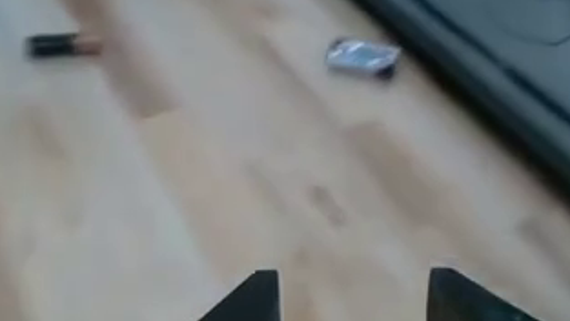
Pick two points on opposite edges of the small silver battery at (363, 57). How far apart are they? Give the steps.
Actual size ≈ 5.2 cm
Endpoints: (329, 51), (395, 63)
Size in the image = √((395 - 329)² + (63 - 51)²) = 67 px
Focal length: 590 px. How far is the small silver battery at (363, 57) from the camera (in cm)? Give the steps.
Distance from the camera = focal length · actual size / size in the image = 590 · 5.2 / 67 = 45.8 cm
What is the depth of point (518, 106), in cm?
42.0
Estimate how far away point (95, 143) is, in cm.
36.0
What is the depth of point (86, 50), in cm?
41.5
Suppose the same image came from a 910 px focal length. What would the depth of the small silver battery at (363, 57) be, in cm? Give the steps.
Distance from the camera = focal length · actual size / size in the image = 910 · 5.2 / 67 = 70.6 cm
